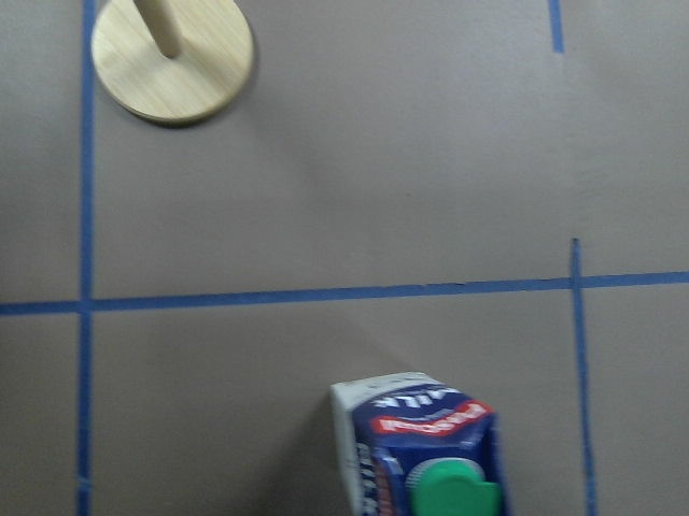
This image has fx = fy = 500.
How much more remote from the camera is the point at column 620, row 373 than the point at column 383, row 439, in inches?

About 7.5 in

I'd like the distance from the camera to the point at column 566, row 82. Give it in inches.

About 17.5 in

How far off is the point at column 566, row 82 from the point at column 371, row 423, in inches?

About 14.1 in

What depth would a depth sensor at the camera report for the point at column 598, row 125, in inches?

About 17.4 in

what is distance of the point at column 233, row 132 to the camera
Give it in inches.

About 16.2 in

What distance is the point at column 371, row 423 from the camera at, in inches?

About 10.0 in

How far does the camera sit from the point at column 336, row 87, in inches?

About 16.7 in

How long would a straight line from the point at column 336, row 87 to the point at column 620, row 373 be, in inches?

About 13.5 in

